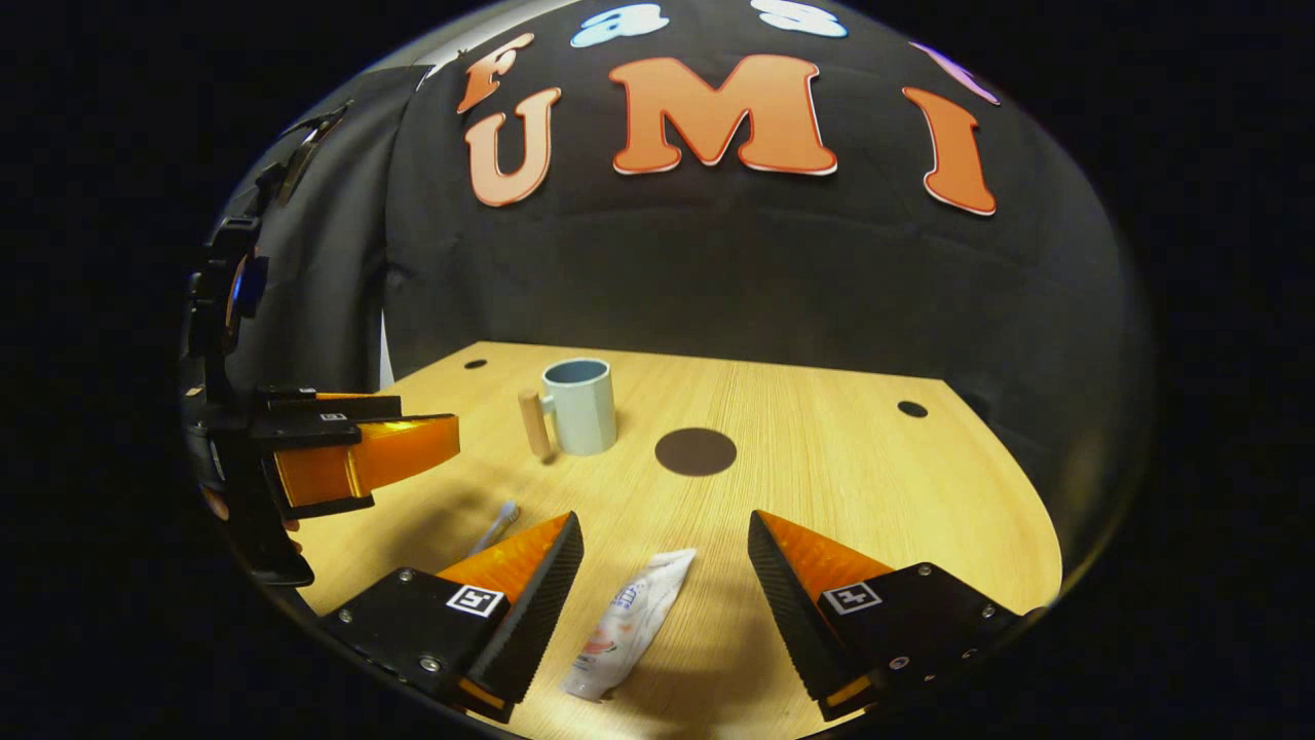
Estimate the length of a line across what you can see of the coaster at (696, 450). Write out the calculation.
Real span ≈ 8.8 cm
Edge pixels: (654, 452), (737, 452)
Span in pixels = 737 - 654 = 83 px
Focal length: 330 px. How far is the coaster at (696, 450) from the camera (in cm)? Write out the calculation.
Distance = focal length · real span / span in pixels = 330 · 8.8 / 83 = 35.0 cm
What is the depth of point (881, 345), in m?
0.484
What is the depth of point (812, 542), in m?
0.105
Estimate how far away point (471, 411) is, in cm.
43.1
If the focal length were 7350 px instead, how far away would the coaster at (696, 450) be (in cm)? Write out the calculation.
Distance = focal length · real span / span in pixels = 7350 · 8.8 / 83 = 779.3 cm
